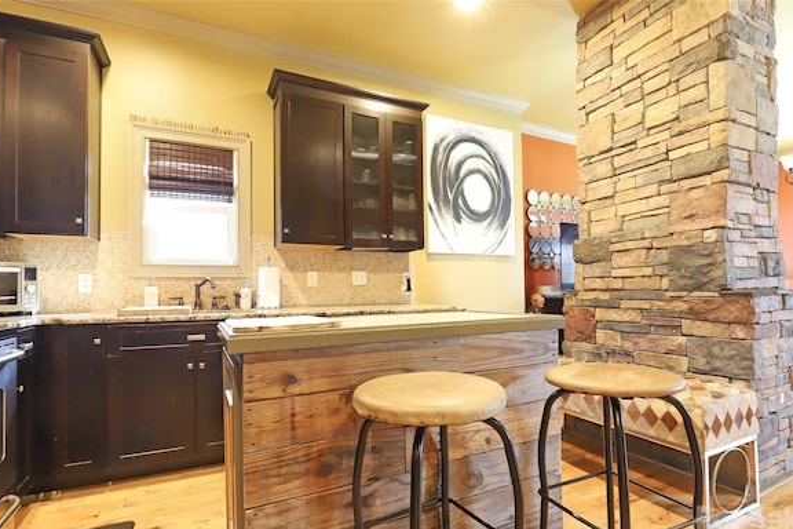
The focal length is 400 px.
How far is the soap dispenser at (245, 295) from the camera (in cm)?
289.6
